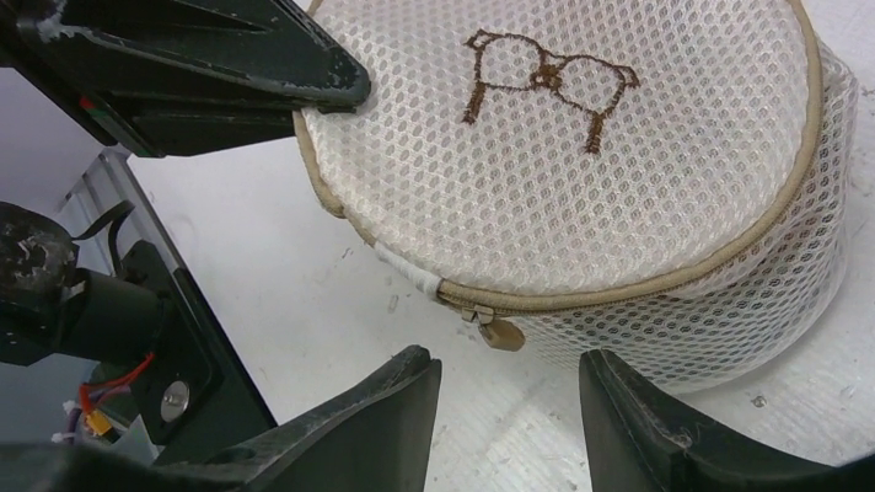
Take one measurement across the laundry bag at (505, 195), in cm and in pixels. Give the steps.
Real size ≈ 16.9 cm
Endpoints: (318, 195), (844, 195)
Size in pixels = 844 - 318 = 526 px
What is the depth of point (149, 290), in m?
0.41
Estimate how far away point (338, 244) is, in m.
0.37
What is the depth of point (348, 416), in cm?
9.2
